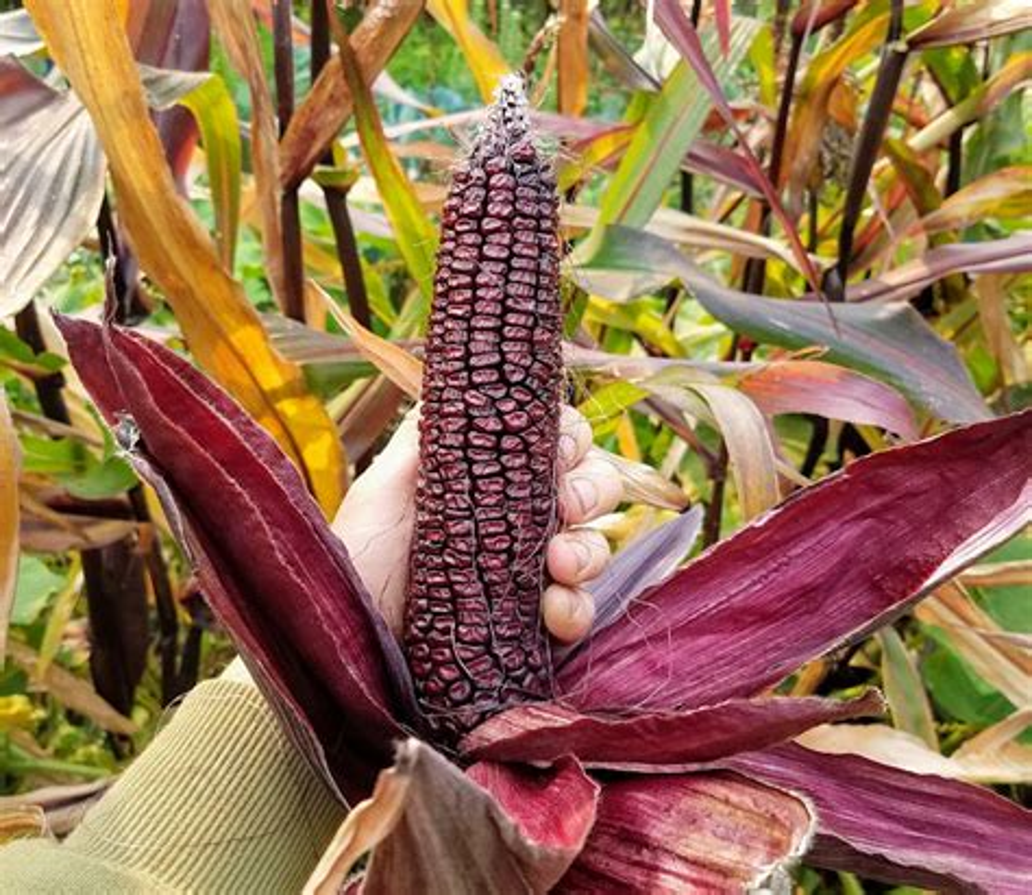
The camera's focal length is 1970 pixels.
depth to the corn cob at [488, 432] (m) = 0.55
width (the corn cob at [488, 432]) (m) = 0.04
